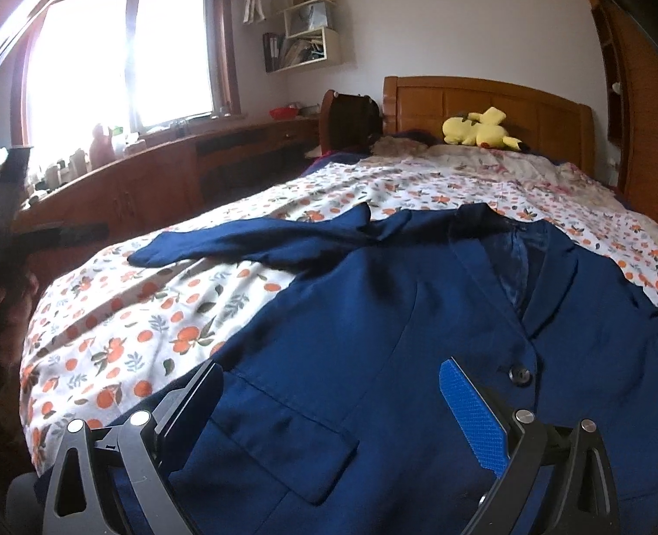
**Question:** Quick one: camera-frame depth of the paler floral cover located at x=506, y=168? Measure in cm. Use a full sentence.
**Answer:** The paler floral cover located at x=506, y=168 appears at a camera distance of 99.5 cm.

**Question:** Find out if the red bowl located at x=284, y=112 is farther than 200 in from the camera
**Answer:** no

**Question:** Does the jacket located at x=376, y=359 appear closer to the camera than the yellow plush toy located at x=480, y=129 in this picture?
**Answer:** yes

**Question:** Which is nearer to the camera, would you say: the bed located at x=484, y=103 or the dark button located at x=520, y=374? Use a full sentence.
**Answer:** Between the bed located at x=484, y=103 and the dark button located at x=520, y=374, the one more in the foreground is the dark button.

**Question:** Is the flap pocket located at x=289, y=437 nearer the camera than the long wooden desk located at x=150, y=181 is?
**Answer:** yes

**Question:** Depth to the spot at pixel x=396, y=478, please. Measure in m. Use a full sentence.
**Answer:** In this image, the depth of the spot at pixel x=396, y=478 is roughly 0.103 m.

